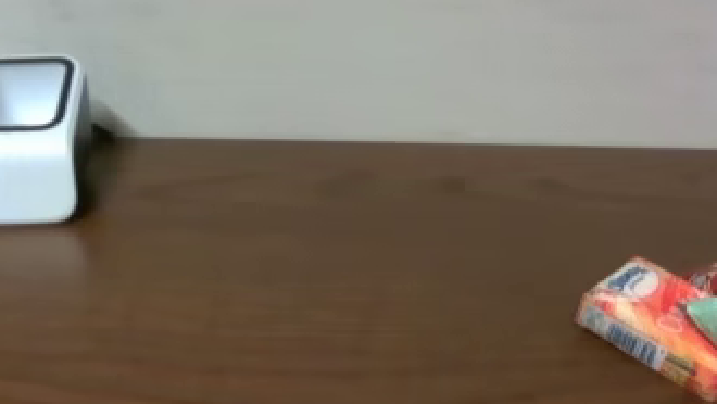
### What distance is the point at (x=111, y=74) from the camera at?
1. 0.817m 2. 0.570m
2.

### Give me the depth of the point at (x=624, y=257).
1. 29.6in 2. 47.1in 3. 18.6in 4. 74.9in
3.

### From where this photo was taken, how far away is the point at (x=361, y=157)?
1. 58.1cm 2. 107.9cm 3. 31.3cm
1.

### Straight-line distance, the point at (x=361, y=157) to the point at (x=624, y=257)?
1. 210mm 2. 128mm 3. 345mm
1.

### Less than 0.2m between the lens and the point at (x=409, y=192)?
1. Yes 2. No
2.

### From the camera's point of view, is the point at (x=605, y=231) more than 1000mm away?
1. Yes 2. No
2.

